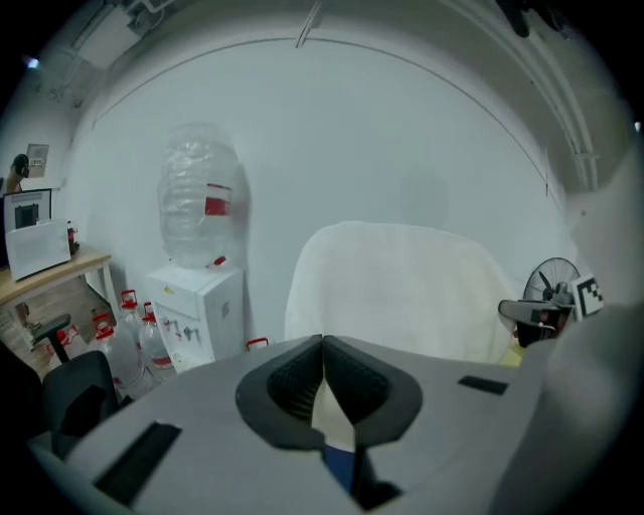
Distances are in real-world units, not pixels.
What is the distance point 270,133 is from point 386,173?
1.786ft

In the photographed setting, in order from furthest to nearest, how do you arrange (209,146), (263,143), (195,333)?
(263,143)
(195,333)
(209,146)

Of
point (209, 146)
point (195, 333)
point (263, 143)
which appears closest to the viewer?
point (209, 146)

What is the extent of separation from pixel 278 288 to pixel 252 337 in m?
0.371

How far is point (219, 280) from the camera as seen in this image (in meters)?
0.504

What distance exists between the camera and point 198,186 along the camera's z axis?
37.6 centimetres

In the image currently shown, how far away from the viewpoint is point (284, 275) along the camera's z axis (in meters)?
0.697

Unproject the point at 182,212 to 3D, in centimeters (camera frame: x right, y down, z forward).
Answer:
(-44.5, -14.7, 37.6)

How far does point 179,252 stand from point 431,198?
108.2cm

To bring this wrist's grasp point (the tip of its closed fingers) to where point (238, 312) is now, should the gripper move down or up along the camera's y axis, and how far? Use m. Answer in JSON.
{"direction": "down", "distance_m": 0.216}

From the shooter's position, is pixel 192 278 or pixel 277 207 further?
pixel 277 207

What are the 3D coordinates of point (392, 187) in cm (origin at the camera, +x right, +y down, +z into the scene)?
(31.7, -31.8, 60.7)

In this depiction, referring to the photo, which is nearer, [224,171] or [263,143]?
[224,171]

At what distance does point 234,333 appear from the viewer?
2.134ft

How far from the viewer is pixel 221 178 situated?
43.8 cm

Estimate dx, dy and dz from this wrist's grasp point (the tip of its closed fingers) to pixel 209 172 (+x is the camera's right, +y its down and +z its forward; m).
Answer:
(-0.369, -0.332, 0.277)

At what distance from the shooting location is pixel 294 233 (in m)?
0.652

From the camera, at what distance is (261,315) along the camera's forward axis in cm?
74.8

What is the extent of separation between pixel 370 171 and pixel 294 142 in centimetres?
35.2

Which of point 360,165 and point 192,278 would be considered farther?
point 360,165

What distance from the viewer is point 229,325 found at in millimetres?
599

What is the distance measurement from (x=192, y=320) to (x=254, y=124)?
0.849 meters

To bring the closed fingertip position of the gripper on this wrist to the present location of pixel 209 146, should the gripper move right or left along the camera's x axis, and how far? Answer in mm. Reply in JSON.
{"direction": "left", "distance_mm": 367}

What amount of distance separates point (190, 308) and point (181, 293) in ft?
0.197

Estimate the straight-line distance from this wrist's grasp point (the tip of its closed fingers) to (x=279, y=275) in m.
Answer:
0.623

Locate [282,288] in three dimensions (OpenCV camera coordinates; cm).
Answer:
(-19.0, 14.3, 71.3)

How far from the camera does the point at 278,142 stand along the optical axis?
0.549 m
